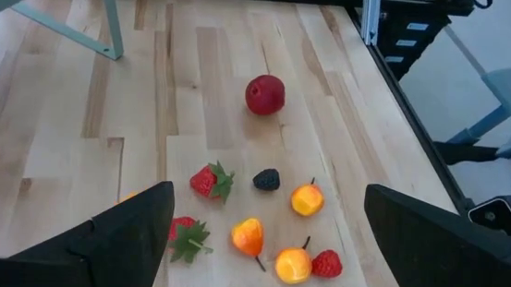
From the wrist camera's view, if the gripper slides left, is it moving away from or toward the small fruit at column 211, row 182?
toward
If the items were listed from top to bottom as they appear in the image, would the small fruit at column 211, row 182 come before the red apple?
no
